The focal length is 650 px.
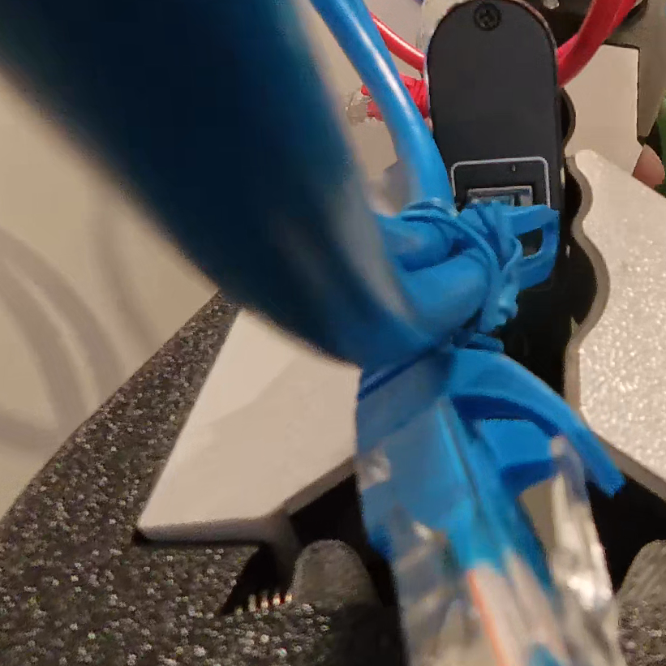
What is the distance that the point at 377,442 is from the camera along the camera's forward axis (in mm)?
64

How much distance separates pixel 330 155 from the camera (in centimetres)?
4.4

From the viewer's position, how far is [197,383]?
8.6cm

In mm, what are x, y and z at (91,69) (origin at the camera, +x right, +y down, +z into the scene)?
(-12, -14, 36)

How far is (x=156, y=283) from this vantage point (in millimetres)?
184

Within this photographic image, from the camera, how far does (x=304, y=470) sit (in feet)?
0.24

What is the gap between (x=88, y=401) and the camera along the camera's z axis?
15.9 centimetres

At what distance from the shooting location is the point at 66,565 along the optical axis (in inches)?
2.83

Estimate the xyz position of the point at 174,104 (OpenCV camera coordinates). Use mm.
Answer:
(-8, -13, 37)

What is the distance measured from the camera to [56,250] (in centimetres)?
17.2

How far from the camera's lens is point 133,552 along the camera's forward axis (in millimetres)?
72

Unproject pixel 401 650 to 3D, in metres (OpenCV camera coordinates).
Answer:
(0.006, 0.024, 0.056)
